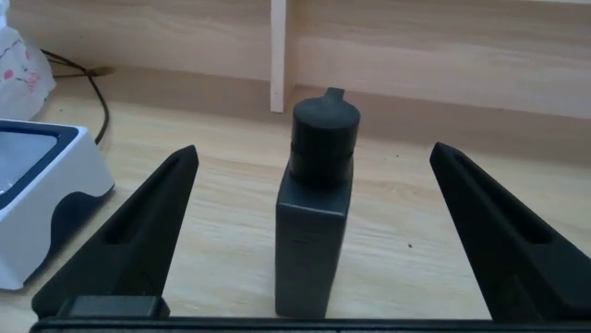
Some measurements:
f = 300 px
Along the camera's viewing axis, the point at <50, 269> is 218 millimeters out.
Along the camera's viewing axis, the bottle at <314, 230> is 142 millimeters out.
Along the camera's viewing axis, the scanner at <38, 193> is 206 millimeters out.
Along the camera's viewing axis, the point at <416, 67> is 447 millimeters out.
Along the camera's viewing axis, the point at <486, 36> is 400 millimeters out.
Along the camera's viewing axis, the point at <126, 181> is 301 millimeters out.
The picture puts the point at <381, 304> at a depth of 214 millimeters.
